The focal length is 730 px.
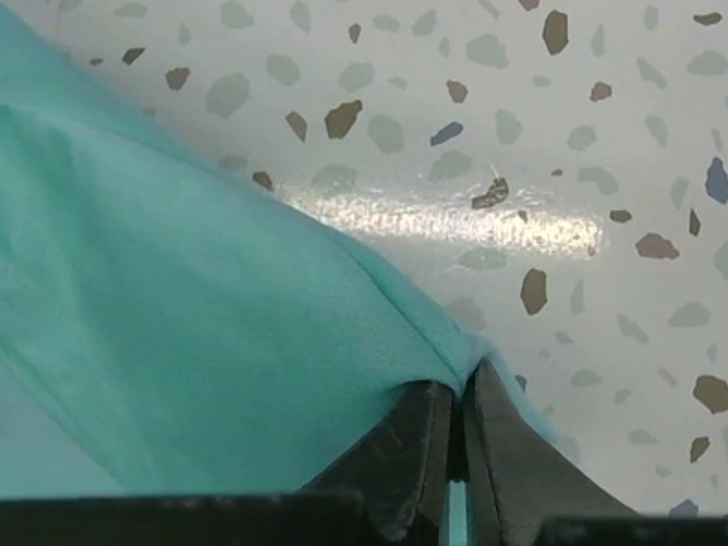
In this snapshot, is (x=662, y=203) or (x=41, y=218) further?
(x=662, y=203)

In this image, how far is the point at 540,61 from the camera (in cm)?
32.4

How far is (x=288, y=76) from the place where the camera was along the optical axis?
32.3 centimetres

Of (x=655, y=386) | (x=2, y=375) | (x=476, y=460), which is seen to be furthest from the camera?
(x=655, y=386)

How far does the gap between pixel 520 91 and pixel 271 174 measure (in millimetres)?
117

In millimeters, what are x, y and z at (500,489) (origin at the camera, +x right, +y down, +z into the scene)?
(15, 24, 79)

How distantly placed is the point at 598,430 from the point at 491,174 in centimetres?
12.6

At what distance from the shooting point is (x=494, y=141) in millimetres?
322

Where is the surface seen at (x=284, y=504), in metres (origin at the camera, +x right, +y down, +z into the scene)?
(-0.004, 0.011, 0.035)

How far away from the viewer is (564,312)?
1.046ft

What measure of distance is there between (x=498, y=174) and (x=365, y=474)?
0.252 meters

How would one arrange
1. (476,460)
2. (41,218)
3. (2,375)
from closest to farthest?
(476,460) < (41,218) < (2,375)

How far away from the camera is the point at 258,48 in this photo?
32.4 cm

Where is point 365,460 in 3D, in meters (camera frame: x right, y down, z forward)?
(0.000, 0.024, 0.092)

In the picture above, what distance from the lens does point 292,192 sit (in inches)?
12.65

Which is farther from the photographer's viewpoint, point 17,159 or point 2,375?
point 2,375

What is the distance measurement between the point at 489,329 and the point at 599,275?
0.185ft

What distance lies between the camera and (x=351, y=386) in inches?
6.15

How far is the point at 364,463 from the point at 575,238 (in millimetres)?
252

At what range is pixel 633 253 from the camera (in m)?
0.320

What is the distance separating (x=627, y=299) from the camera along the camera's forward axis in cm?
31.9

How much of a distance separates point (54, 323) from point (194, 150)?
0.111 metres

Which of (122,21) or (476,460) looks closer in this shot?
(476,460)
